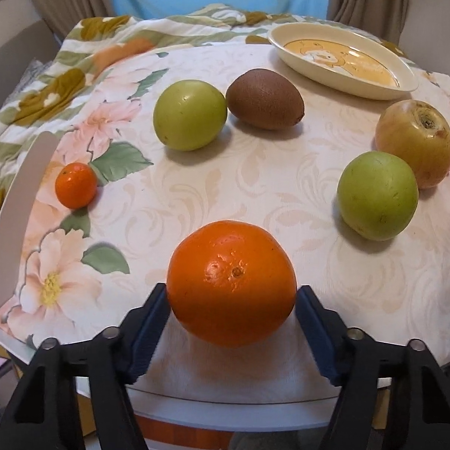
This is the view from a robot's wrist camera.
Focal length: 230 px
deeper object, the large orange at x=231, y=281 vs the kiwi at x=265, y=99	the kiwi
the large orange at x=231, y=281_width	2 in
